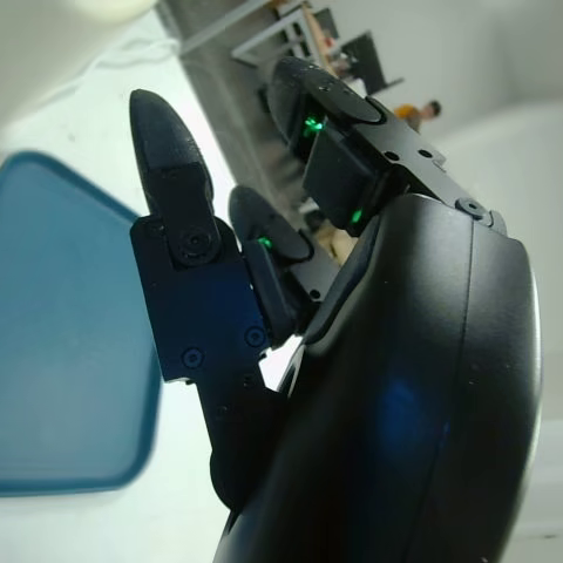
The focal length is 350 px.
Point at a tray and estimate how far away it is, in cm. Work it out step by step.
Location: (29, 386)
Edge pixels: (42, 154), (42, 494)
Size in pixels = 494 − 154 = 340 px
True size ≈ 24.0 cm
Depth = focal length × true size ÷ size in pixels = 350 × 24.0 ÷ 340 = 24.7 cm
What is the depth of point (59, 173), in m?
0.28
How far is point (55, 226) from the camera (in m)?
0.27
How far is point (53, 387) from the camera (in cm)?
23.8
